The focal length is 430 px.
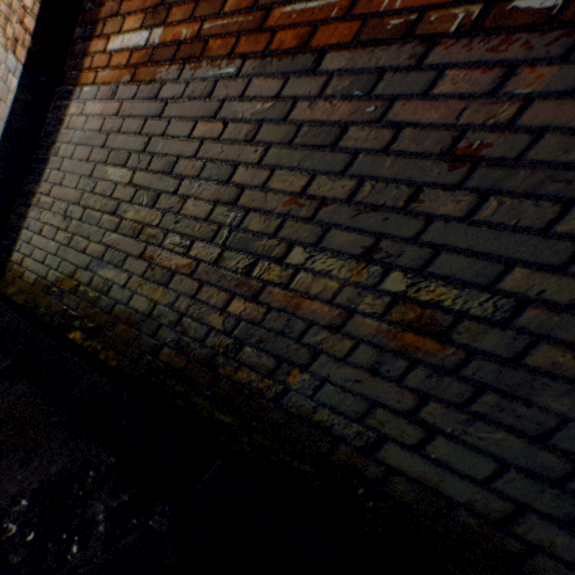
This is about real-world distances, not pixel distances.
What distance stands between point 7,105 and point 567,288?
2.80 m

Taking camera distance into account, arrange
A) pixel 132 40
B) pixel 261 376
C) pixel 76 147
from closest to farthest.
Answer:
pixel 261 376
pixel 132 40
pixel 76 147

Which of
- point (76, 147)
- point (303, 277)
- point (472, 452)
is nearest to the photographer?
point (472, 452)

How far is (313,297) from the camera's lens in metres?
1.50

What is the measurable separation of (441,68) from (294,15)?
57 cm

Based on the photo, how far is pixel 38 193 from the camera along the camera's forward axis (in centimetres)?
252

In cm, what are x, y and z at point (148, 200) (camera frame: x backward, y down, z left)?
(-195, -42, 66)

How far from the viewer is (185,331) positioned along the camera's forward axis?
1835 millimetres

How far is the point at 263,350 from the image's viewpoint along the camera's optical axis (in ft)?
5.30

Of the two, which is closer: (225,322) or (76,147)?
(225,322)

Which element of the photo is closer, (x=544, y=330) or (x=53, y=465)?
(x=544, y=330)

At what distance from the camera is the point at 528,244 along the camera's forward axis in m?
1.17

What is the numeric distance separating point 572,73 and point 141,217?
164cm

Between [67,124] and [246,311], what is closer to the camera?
[246,311]

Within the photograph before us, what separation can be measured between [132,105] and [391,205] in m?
1.41

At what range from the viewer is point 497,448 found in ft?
4.04

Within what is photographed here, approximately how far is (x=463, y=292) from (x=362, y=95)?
0.67 m

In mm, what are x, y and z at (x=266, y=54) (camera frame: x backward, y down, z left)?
(-1548, -868, 83)

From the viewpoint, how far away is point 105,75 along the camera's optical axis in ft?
6.89

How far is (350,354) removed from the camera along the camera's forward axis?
143 centimetres

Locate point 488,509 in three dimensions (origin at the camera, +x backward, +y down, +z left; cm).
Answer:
(-125, 56, -50)

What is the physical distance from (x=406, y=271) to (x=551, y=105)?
1.77 feet

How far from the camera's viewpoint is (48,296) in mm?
2468
